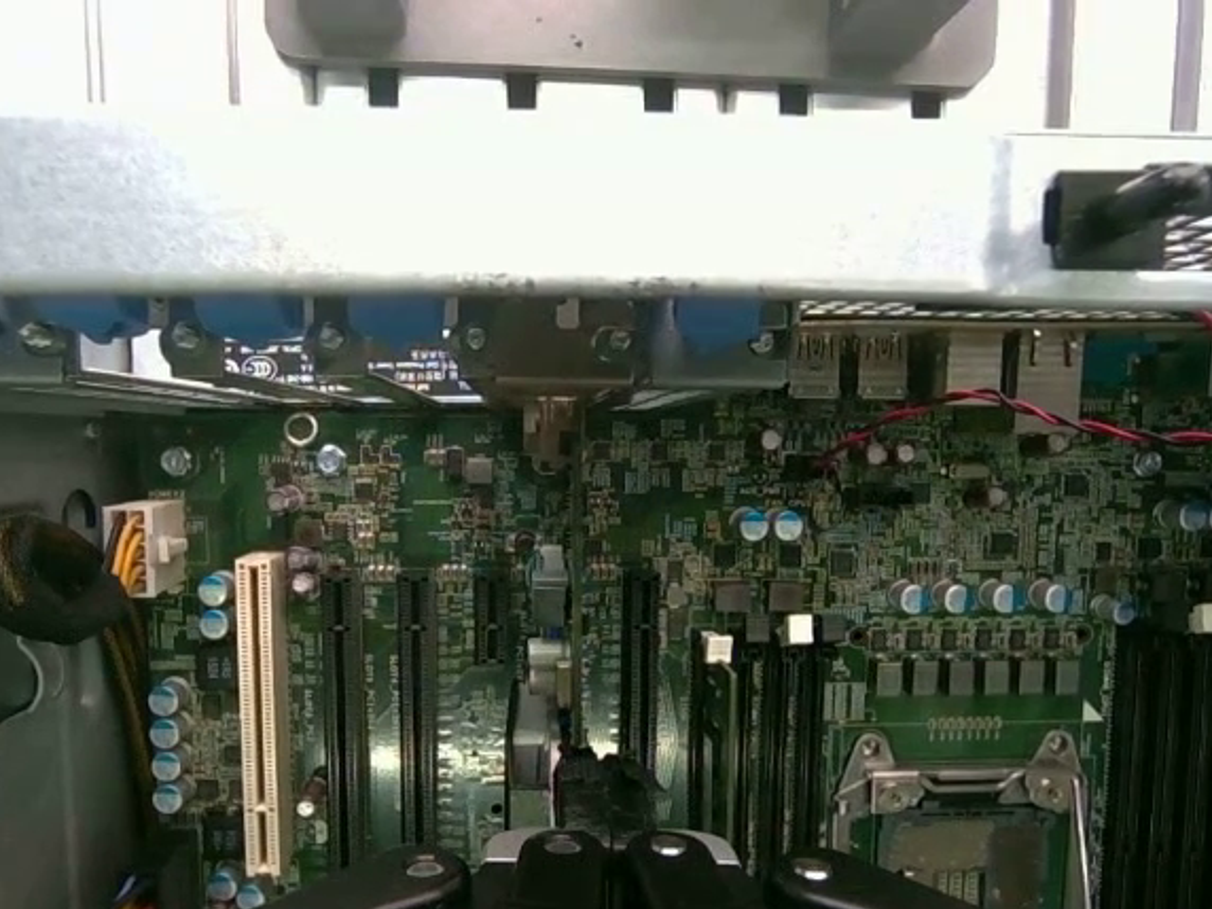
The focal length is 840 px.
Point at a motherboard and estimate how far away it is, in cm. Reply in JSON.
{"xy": [844, 630], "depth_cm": 22.7}
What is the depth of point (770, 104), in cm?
24.3
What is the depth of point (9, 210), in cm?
7.4
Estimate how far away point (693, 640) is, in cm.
23.3
